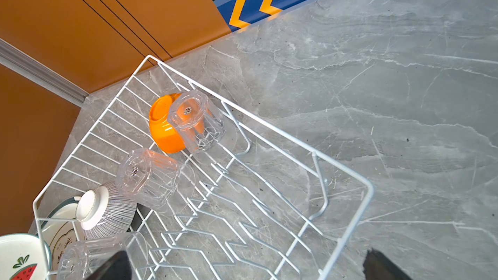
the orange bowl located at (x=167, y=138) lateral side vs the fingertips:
Left
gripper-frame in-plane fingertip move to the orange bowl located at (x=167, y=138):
0.137 metres left; 0.117 metres down
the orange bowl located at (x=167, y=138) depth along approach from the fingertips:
0.308 metres
